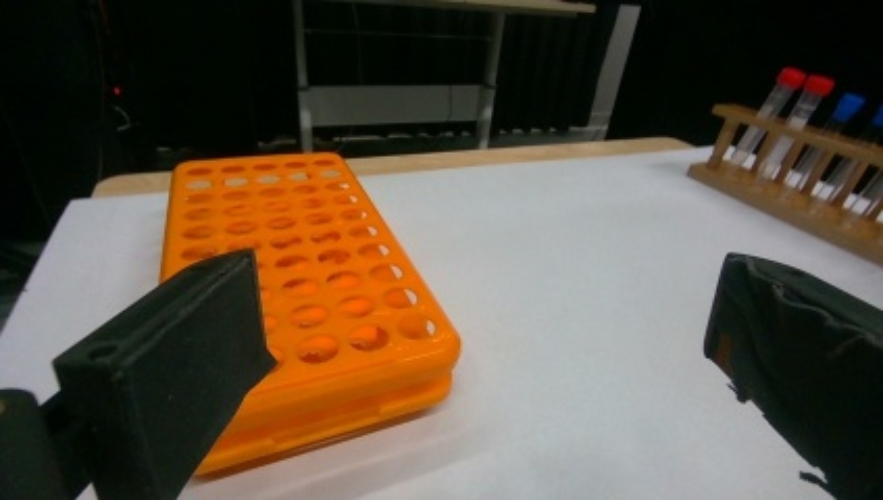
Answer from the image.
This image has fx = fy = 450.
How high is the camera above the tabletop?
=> It's 0.188 metres up.
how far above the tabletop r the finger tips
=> The tips are 0.122 metres up.
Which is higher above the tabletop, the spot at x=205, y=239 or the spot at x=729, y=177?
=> The spot at x=205, y=239 is higher.
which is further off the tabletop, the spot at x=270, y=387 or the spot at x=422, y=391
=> The spot at x=270, y=387 is higher.
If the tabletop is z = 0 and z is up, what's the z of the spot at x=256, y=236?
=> Its height is 0.048 metres.
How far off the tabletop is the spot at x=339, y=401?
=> Its height is 0.033 metres.
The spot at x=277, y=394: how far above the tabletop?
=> Its height is 0.045 metres.
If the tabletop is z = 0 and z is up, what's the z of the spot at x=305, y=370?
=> Its height is 0.047 metres.
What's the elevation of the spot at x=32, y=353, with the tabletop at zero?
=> Its height is 0.000 metres.
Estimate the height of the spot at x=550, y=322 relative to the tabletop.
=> Its height is 0.000 metres.
